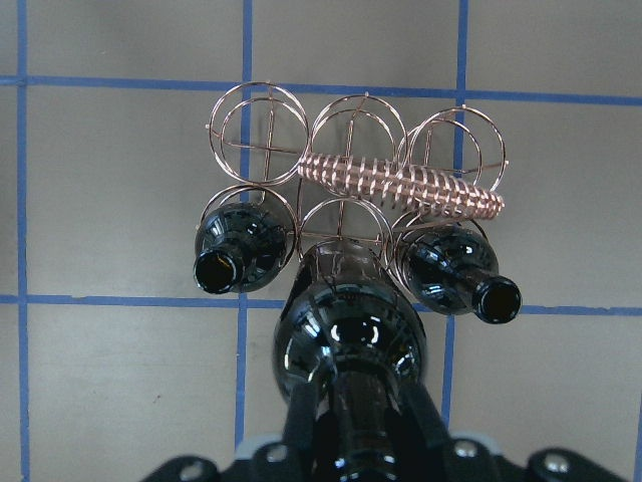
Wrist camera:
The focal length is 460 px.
Prompt: Does the spot at pixel <391, 159> lie beyond 700mm of the camera?
Response: nope

Prompt: How far is the spot at pixel <283, 73> from me, looking through this camera? A rough figure will do.
Response: It's roughly 506mm from the lens.

Prompt: In this image, which is closer: the spot at pixel <235, 88> or the spot at pixel <470, 455>?
Response: The spot at pixel <470, 455> is nearer the lens.

Prompt: Please tell me the depth of the spot at pixel <249, 40> as seen from the camera. A rough figure will do.
Response: The camera is 502mm from the spot at pixel <249, 40>.

Prompt: I need the actual distance from the spot at pixel <249, 40> to the spot at pixel <541, 40>, not the on-screen one. A rough figure will do.
Response: Just about 321mm.

Prompt: Please report the distance between the lens and the spot at pixel <175, 92>. A rough figure will do.
Response: Its depth is about 504mm.

Prompt: Tell me the distance from the camera to the spot at pixel <541, 40>. A rough figure will do.
Response: About 511mm.

